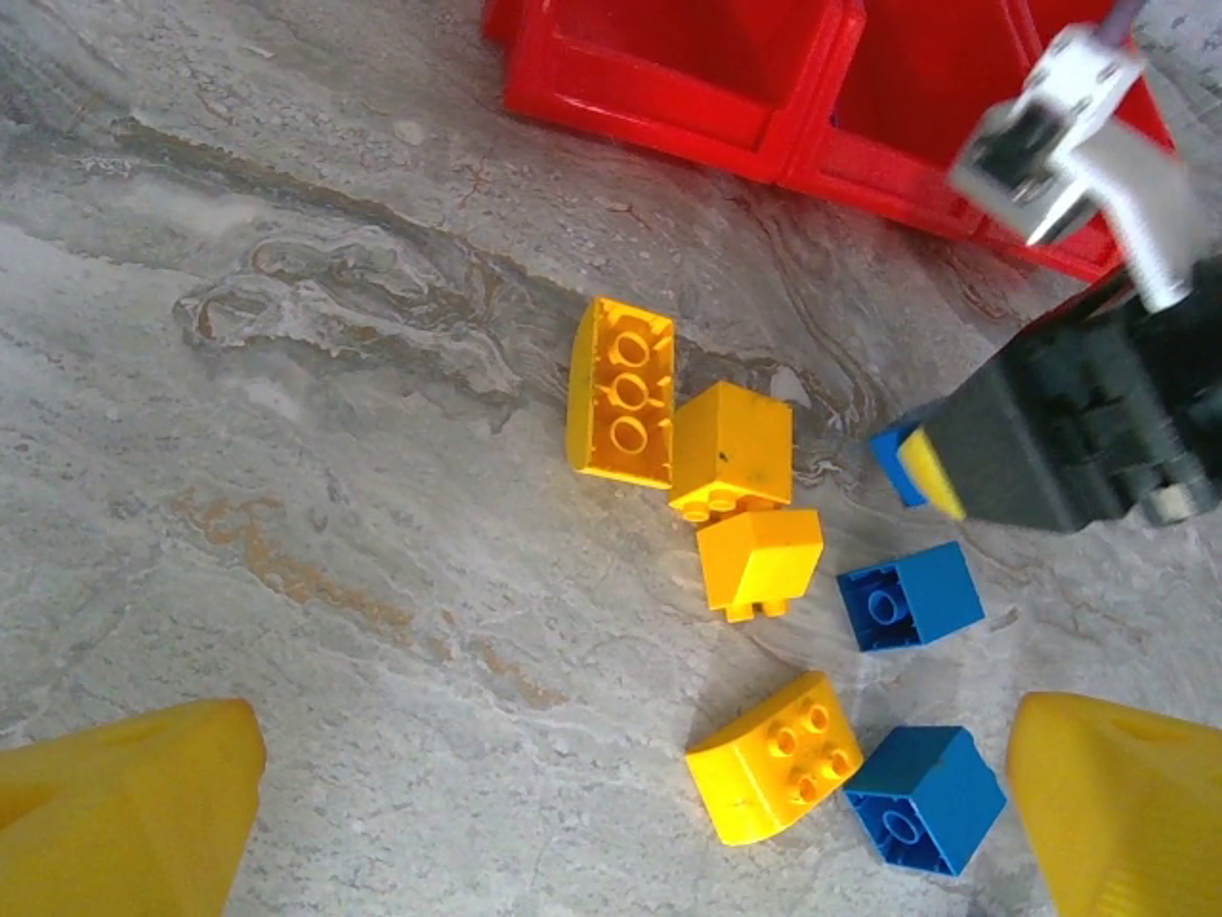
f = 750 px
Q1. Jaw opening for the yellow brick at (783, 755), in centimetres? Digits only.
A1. 3.5

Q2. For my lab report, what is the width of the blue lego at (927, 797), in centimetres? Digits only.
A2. 4.8

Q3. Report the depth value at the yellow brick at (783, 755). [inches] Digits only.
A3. 9.4

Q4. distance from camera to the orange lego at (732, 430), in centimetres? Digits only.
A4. 25.6

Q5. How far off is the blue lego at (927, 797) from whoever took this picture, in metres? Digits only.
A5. 0.249

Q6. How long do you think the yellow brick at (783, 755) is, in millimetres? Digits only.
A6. 57

